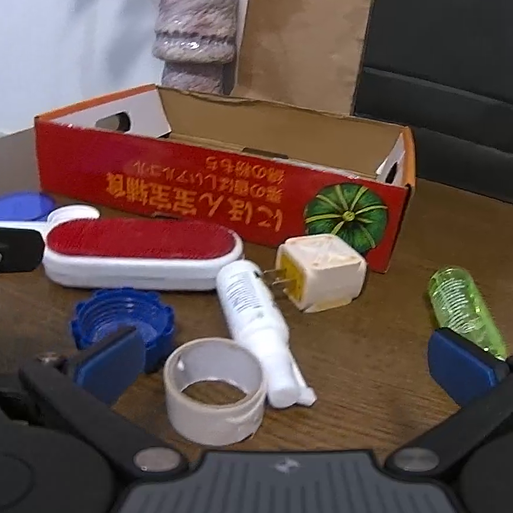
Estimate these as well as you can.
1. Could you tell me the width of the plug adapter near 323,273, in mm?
It's about 59 millimetres across.
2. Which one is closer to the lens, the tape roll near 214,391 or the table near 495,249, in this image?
Closer: the tape roll
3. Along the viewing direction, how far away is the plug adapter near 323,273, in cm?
The camera is 26.0 centimetres from the plug adapter near 323,273.
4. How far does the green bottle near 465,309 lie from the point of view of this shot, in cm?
Around 24.2 centimetres.
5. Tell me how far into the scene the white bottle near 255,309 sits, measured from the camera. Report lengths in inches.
The depth is 8.7 inches.
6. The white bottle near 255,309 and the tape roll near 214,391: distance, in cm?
Close to 4.7 centimetres.
